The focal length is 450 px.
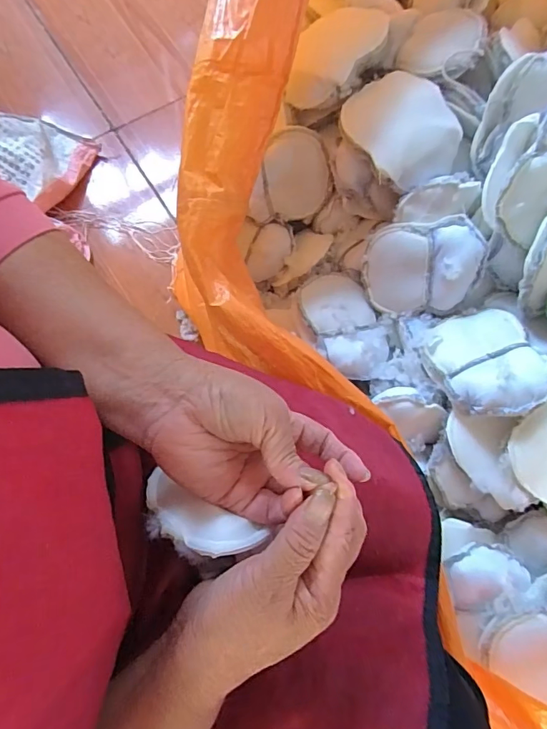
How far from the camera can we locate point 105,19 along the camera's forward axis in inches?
41.14

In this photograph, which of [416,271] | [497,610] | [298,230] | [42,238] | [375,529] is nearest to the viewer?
[42,238]

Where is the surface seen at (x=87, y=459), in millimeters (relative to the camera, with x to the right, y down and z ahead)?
(-82, 42, 198)

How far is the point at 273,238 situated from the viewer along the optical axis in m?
0.802

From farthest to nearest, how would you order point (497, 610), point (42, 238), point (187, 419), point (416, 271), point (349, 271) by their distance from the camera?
point (349, 271) → point (416, 271) → point (497, 610) → point (42, 238) → point (187, 419)

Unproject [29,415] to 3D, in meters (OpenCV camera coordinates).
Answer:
(-0.095, 0.020, 0.175)

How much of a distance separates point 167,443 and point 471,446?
480mm

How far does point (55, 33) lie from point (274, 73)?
0.809 meters

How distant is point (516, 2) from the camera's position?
2.668ft

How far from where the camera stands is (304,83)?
69.8 centimetres

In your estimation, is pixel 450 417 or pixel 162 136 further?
pixel 162 136

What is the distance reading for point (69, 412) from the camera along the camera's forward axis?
19.3 centimetres

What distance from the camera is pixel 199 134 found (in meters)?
0.544

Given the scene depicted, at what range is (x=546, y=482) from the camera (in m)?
0.566

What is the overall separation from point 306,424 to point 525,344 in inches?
16.39

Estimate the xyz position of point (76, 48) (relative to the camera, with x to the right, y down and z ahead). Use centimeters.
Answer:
(-45.1, -72.2, 102.5)

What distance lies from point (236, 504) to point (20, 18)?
4.236ft

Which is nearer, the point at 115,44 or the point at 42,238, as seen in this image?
the point at 42,238

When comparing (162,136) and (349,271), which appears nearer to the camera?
(349,271)

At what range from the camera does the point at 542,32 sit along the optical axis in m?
0.777

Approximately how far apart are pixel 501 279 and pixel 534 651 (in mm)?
496

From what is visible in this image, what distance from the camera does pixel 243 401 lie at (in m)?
0.260

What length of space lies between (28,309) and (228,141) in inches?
15.10
